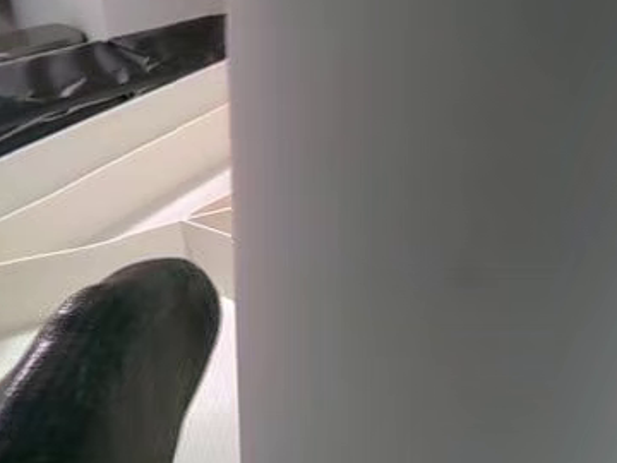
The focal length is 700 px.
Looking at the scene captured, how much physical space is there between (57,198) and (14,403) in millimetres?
243

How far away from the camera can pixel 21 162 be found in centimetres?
31.3

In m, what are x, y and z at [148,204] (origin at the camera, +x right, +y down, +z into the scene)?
(-0.076, -0.013, 0.332)

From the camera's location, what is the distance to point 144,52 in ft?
1.995

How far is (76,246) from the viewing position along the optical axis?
0.941ft

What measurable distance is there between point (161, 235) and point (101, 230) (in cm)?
2.9

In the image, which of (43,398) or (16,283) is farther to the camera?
(16,283)

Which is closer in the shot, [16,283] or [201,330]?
[201,330]

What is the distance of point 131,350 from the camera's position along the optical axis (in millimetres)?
71

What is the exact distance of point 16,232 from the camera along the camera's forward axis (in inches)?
10.65

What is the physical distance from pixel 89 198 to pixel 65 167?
0.123ft

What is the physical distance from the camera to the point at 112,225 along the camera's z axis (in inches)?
12.25

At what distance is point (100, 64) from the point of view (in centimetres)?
55.8

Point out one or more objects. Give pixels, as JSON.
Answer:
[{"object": "leg", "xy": [530, 203]}]

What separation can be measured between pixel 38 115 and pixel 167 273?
0.392 meters

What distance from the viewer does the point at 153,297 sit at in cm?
8.0

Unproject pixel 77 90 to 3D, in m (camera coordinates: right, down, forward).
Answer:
(-0.163, -0.100, 0.496)
